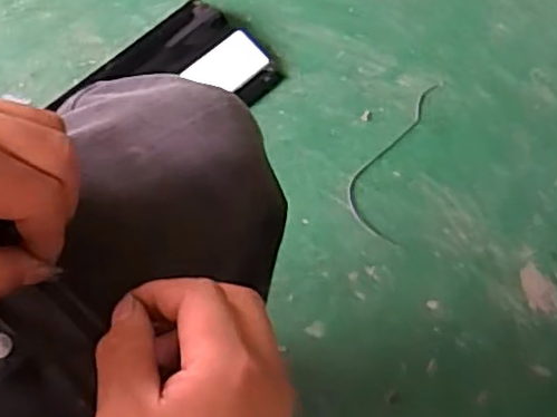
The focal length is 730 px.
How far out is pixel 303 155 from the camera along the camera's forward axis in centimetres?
112.5

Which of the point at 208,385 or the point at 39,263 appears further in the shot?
the point at 39,263

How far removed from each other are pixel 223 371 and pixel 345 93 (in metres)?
0.931

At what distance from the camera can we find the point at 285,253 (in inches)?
41.63

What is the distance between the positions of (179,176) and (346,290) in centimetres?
67.1

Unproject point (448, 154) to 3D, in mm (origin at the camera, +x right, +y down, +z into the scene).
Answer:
(260, -83, 1127)

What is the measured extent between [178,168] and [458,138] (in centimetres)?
82.0

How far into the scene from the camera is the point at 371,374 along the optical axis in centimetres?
98.5

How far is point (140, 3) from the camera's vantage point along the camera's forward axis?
122.7 centimetres

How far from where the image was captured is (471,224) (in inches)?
42.83

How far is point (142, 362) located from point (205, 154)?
0.459ft

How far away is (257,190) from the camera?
1.393 ft

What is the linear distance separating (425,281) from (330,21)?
474 millimetres

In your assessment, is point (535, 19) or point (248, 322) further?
point (535, 19)

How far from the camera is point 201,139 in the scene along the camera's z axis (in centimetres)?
41.2

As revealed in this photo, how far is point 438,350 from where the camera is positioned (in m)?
1.003

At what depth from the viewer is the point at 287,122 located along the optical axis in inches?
45.39

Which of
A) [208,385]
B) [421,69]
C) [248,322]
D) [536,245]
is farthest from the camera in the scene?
[421,69]

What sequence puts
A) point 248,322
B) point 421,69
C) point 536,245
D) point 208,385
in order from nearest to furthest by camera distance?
point 208,385, point 248,322, point 536,245, point 421,69

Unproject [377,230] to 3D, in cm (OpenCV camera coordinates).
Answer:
(14.6, 3.2, 108.0)

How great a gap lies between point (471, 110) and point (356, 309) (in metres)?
0.381

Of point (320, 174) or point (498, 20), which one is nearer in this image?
point (320, 174)

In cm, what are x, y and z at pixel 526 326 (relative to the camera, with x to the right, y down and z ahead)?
(34.5, 16.4, 102.7)
